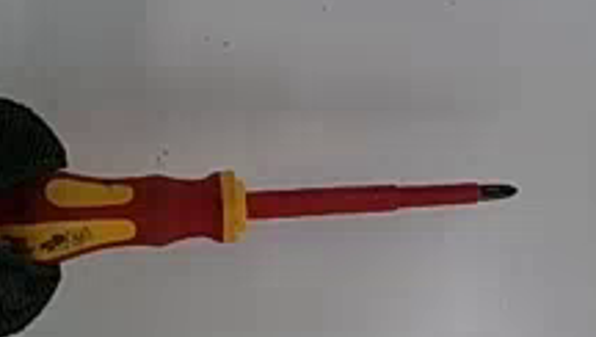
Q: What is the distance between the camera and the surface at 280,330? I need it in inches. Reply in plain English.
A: The surface at 280,330 is at a depth of 10.5 inches.
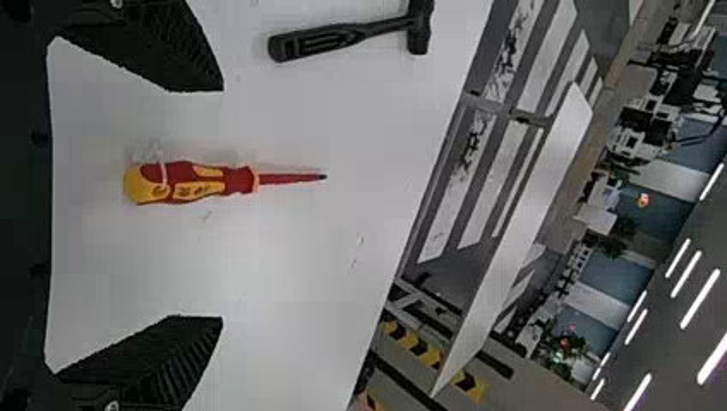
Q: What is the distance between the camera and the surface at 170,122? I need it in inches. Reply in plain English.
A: The surface at 170,122 is at a depth of 10.3 inches.
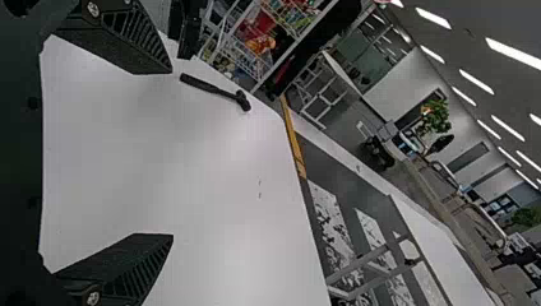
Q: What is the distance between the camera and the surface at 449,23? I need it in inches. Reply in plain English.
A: The surface at 449,23 is at a depth of 216.4 inches.
